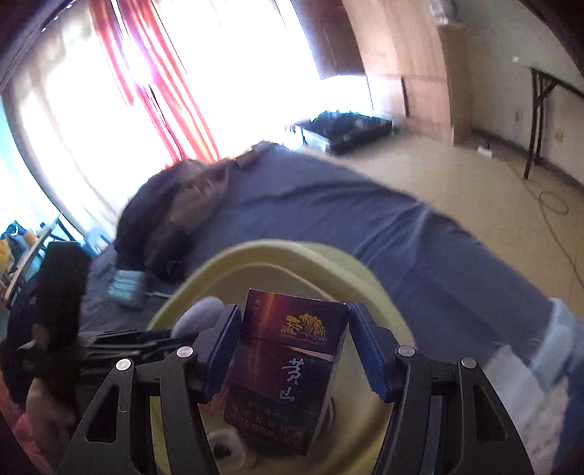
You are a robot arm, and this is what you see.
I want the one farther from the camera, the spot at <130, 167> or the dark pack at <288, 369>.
The spot at <130, 167>

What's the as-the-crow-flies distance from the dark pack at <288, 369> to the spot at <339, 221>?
20.6 cm

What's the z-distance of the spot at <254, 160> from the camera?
46.0 cm

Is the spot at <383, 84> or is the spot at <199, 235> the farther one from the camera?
The spot at <383, 84>

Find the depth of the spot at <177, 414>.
4.3 cm

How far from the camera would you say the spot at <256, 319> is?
10.4 cm

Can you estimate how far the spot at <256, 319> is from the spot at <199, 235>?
28.8 cm

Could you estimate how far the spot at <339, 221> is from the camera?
26.8 cm

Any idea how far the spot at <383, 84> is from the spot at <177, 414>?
180.7 cm

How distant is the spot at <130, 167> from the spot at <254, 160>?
140.3 cm

